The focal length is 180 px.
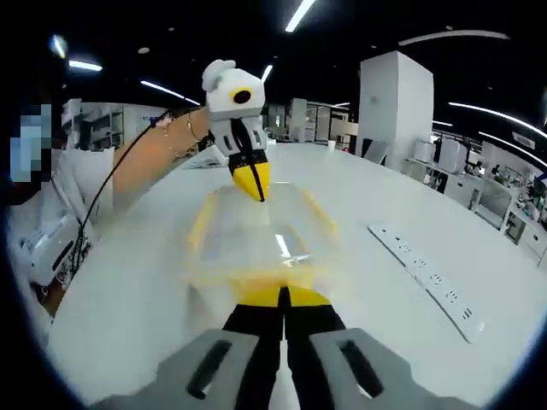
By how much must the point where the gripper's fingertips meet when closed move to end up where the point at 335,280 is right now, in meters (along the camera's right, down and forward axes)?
(0.059, 0.040, 0.091)

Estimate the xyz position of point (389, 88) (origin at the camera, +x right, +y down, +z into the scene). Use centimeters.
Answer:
(176.7, -198.8, 209.1)

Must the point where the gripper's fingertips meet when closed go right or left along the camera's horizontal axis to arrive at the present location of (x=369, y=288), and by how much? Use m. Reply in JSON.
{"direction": "right", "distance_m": 0.104}

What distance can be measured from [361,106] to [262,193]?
12.146ft

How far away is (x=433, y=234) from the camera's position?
0.31m

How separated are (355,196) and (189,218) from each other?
1.455ft

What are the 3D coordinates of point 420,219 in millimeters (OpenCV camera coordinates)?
(365, 30, 377)

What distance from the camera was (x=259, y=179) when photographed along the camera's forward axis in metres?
0.23

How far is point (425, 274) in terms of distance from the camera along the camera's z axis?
20.7cm

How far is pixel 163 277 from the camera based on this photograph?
19.8cm

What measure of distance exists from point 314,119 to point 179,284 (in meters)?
6.73

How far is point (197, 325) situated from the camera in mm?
145

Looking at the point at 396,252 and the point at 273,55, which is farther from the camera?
the point at 273,55

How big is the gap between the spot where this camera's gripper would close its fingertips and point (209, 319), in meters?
0.11

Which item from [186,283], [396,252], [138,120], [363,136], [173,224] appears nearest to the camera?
[186,283]

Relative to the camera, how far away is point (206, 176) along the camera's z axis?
0.64m

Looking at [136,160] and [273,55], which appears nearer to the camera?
[136,160]

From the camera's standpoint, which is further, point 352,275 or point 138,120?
point 138,120

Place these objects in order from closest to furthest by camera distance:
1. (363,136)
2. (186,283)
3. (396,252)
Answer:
1. (186,283)
2. (396,252)
3. (363,136)

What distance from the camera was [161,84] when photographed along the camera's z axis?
3.34 meters

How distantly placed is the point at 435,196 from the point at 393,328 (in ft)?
2.37

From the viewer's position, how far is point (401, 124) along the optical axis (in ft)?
7.07

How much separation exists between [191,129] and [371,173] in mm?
799

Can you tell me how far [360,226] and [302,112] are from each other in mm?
6465

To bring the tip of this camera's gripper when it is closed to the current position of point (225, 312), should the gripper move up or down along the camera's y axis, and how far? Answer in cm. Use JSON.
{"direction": "down", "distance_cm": 5.9}

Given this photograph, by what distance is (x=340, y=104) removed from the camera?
546.7 cm

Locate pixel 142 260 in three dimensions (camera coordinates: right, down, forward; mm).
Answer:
(-225, 83, 217)
